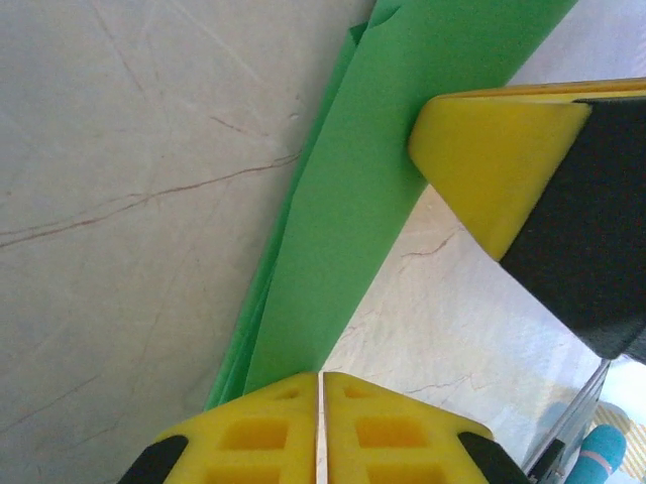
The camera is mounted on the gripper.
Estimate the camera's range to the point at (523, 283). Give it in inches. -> 3
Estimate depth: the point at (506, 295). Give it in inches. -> 8
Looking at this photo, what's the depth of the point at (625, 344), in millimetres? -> 79
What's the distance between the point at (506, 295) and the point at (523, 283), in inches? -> 5
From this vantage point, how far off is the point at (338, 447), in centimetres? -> 6
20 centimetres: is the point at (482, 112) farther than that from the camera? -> No
